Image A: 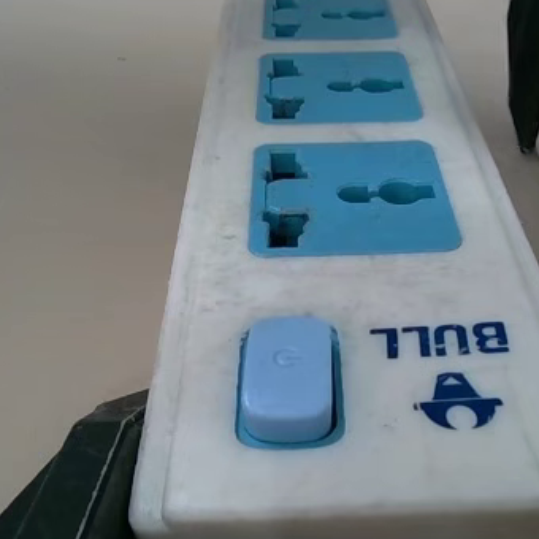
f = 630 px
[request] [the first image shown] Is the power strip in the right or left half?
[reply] right
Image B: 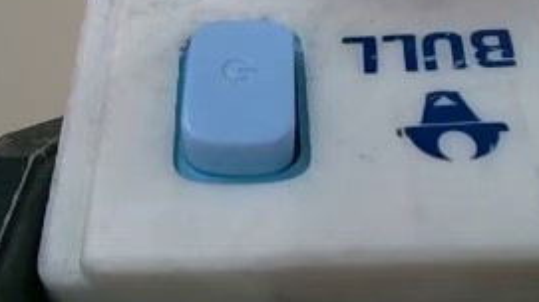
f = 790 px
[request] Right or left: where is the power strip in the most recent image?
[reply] right
